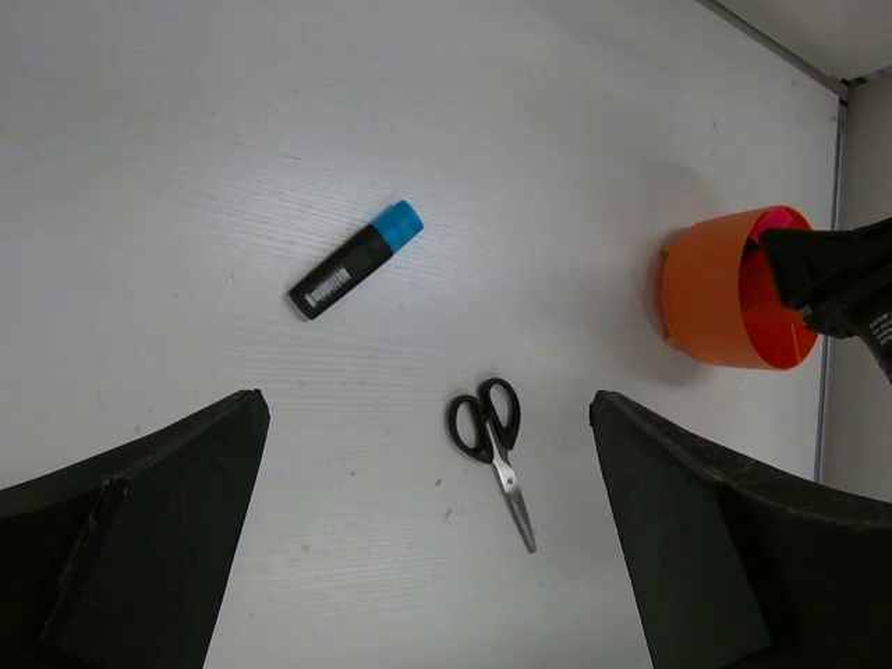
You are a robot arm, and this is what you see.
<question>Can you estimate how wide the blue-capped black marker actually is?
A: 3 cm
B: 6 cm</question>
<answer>A</answer>
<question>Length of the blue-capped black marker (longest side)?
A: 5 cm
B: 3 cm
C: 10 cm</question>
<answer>C</answer>
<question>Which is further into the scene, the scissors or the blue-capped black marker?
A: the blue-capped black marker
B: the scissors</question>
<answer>B</answer>
